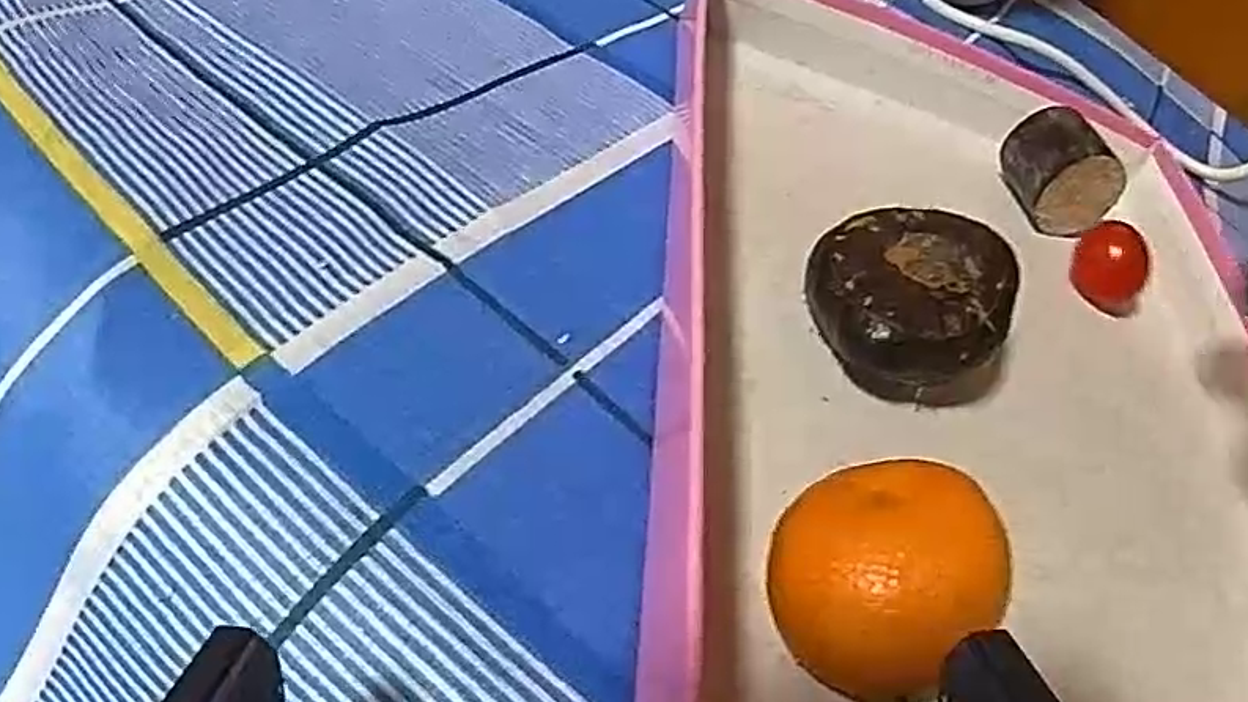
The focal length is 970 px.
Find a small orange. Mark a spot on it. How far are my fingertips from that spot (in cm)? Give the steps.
Where the fingertips would meet: pixel (607, 620), depth ≈ 13.1 cm
Small orange: pixel (891, 562), depth ≈ 14.1 cm
Forward = object depth - fingertip depth = 14.1 - 13.1 = 1.0 cm
Right of the fingertips ≈ 4.3 cm
Down from the fingertips ≈ -0.5 cm
Distance = sqrt(forward^2 + right^2 + down^2) = sqrt(1.0^2 + 4.3^2 + (-0.5)^2) = 4.4 cm
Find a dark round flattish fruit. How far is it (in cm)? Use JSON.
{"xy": [908, 291], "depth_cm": 20.5}
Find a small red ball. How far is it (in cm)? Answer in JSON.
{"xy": [1108, 263], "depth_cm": 26.5}
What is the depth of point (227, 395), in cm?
16.7
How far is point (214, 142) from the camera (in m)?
0.21
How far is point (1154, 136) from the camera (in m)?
0.32
